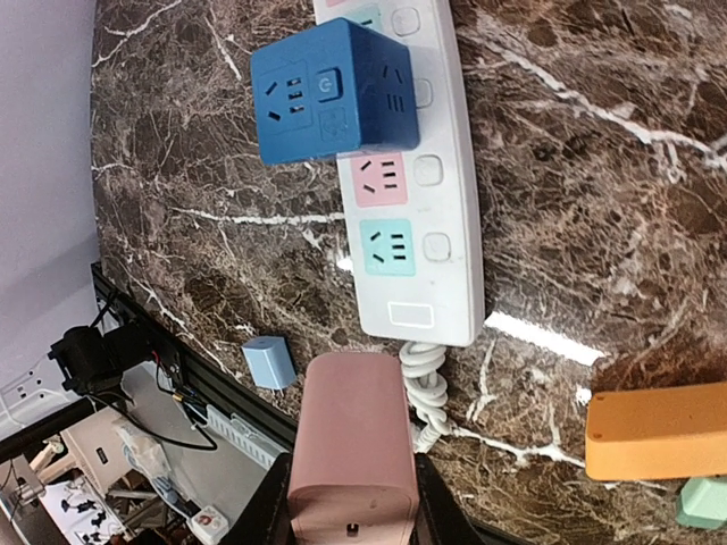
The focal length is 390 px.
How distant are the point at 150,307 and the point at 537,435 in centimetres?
50.0

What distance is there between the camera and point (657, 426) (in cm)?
15.5

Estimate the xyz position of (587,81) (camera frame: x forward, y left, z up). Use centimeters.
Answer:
(16.2, -12.4, 10.1)

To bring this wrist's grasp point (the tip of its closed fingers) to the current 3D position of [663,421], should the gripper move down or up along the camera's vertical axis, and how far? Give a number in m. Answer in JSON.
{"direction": "down", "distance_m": 0.029}

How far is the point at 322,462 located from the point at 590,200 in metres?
0.190

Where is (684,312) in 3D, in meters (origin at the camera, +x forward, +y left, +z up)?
(0.165, -0.188, -0.022)

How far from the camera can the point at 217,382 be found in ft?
1.488

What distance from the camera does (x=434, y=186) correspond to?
0.200 metres

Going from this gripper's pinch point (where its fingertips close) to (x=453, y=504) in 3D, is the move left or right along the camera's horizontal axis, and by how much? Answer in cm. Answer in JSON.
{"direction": "right", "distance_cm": 2.0}

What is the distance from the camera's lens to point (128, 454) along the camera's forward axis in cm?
69.9

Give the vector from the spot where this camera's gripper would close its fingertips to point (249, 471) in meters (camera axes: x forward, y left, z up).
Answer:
(0.395, 0.146, -0.228)

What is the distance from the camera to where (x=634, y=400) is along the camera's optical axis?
18.3 centimetres

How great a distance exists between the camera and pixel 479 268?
0.218 meters

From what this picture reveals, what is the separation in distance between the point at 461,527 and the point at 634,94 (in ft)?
0.683

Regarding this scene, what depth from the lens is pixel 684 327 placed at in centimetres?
16.6

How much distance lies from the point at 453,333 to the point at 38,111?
64.6cm

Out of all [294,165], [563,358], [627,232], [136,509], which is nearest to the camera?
[627,232]

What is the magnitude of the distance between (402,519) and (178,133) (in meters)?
0.391

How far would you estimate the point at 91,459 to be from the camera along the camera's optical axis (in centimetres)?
68.1

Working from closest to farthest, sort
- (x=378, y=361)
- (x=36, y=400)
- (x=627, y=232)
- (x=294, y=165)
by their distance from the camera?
1. (x=378, y=361)
2. (x=627, y=232)
3. (x=294, y=165)
4. (x=36, y=400)

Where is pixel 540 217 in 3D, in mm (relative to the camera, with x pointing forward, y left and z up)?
(201, -106, 32)

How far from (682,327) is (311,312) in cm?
27.2

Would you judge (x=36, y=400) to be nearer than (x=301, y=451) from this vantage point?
No

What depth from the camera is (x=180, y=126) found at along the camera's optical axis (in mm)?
350

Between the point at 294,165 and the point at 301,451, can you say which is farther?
the point at 294,165

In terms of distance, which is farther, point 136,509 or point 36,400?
point 136,509

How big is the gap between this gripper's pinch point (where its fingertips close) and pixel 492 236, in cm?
16.8
